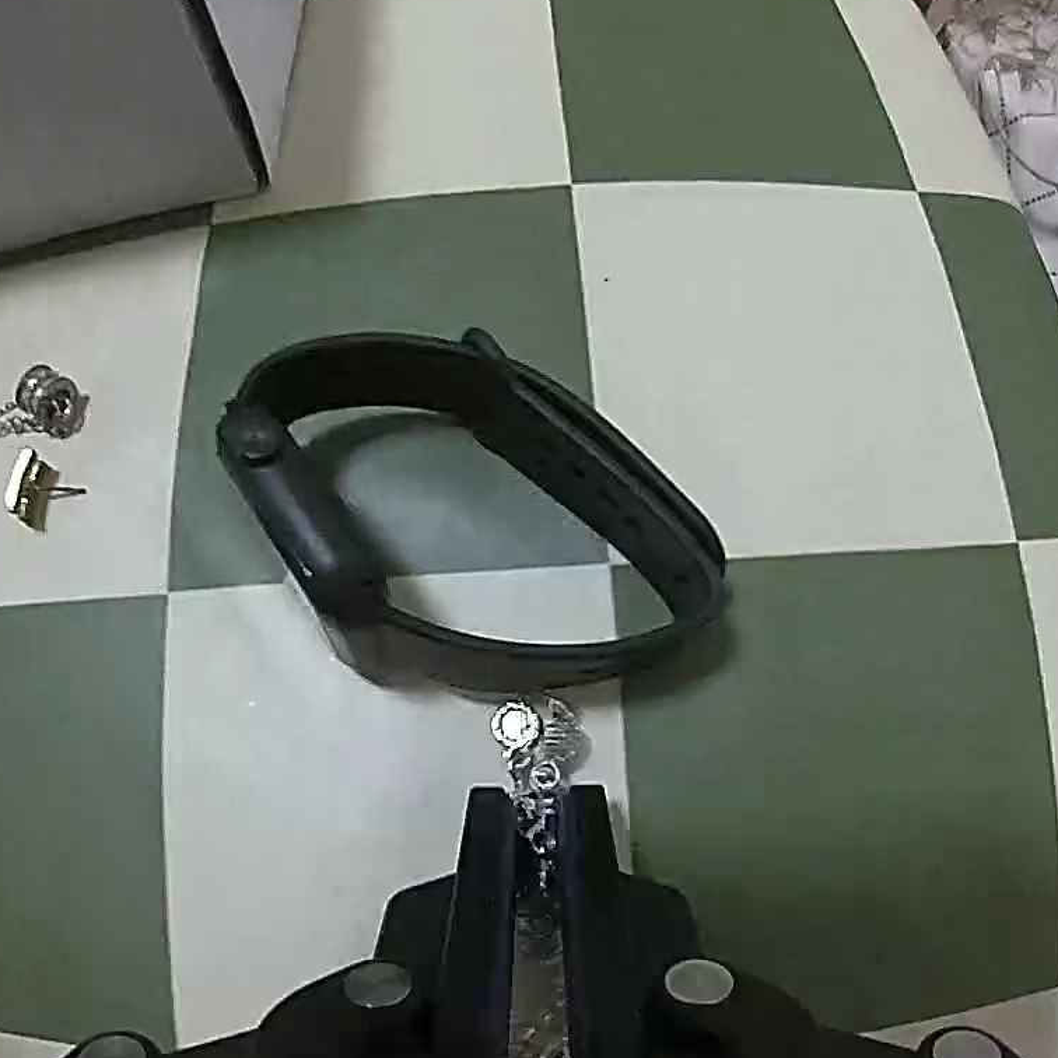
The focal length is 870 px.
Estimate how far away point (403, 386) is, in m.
0.134
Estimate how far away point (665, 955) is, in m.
0.084
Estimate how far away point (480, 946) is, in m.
0.082
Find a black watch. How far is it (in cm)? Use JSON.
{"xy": [466, 378], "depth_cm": 13.0}
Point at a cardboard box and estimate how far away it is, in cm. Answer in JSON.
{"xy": [46, 31], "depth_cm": 10.8}
